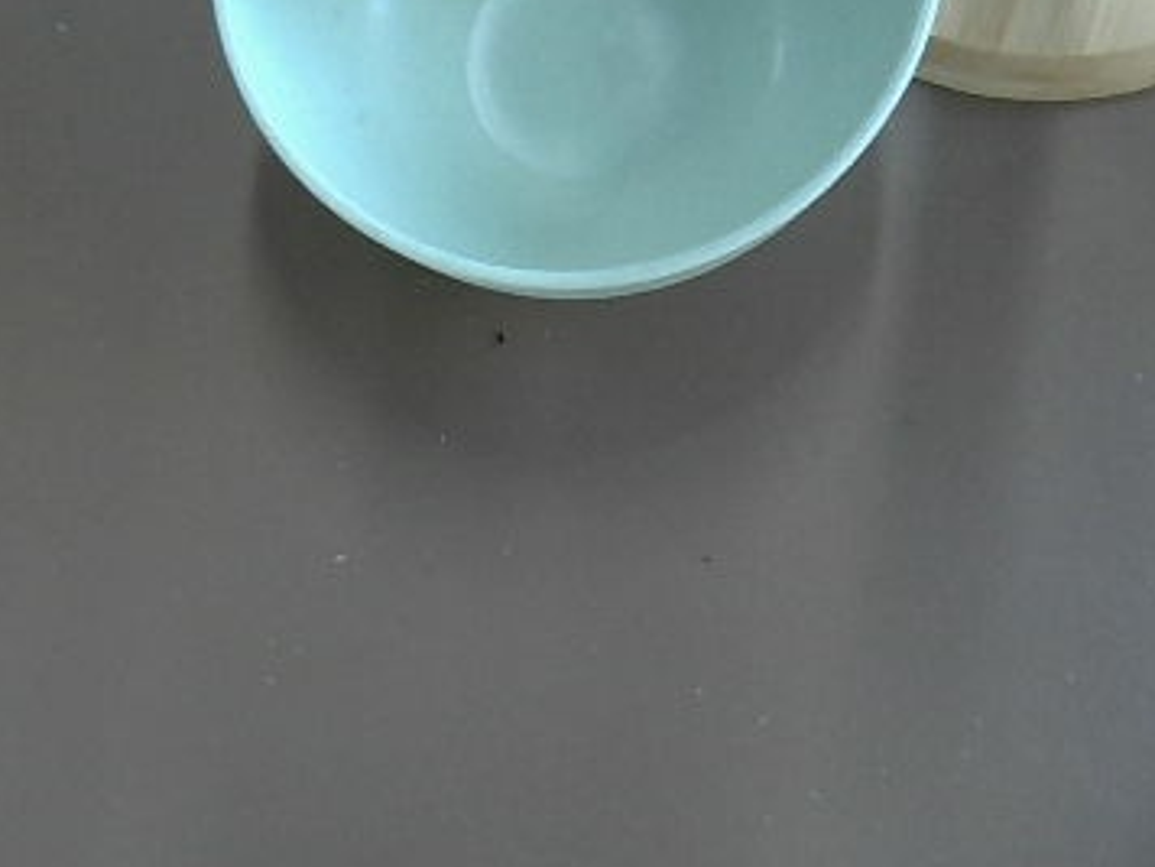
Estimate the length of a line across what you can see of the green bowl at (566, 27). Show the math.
Actual size ≈ 12.8 cm
Edge pixels: (222, 35), (926, 35)
Size in the image = 926 − 222 = 704 px
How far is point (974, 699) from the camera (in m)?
0.307
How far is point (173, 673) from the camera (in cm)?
32.1
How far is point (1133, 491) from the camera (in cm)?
30.9
